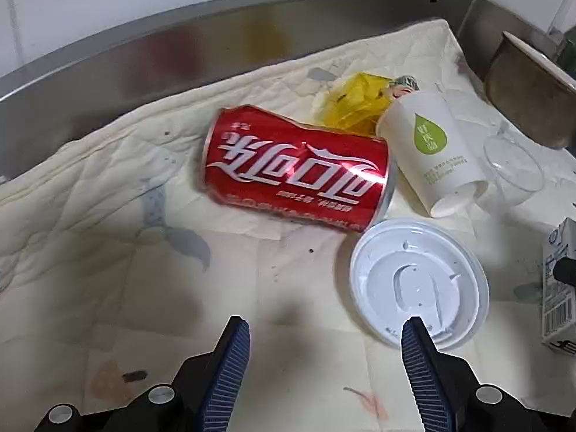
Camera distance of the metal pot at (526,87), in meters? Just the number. 0.379
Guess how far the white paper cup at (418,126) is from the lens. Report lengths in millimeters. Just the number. 250
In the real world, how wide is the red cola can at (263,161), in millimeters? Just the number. 55
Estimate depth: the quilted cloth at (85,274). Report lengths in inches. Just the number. 7.0
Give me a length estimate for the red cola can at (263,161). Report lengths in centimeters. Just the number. 11.1
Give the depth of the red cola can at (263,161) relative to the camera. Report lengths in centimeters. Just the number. 19.3
